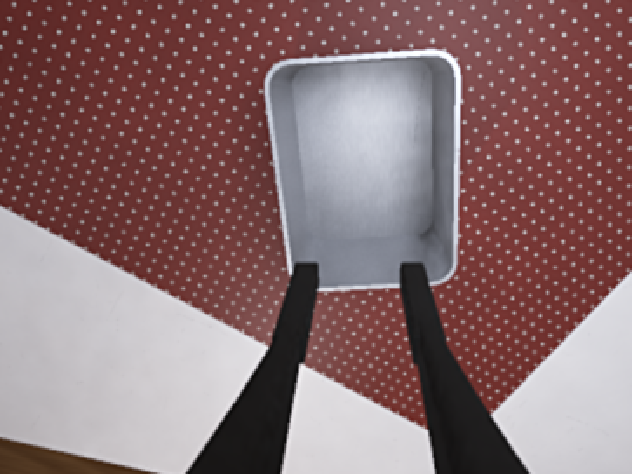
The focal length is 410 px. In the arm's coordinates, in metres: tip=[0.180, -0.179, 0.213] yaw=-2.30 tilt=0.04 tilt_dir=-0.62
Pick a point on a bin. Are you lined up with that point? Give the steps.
Bin: at (368, 164)
Spot straight below the gripper: (360, 165)
Offset right in the image ≈ 0.005 m
Offset up in the image ≈ 0.000 m
Image right, in the arm's axes = (cos(yaw), sin(yaw)) = (cos(-2.30), sin(-2.30)) = (-0.666, -0.746)
Image up, in the arm's axes = (-sin(yaw), cos(yaw)) = (0.746, -0.666)
Move = offset right × image right + offset up × image up = 0.005 × (-0.666, -0.746) + 0.000 × (0.746, -0.666) = (-0.003, -0.004) m
New position = tip + move = (0.180, -0.179) + (-0.003, -0.004) = (0.177, -0.183) m
Distance to move = √((-0.003)² + (-0.004)²) = 0.005 m
Lined up (within 0.02 m)? 0.005 < 0.02, so yes
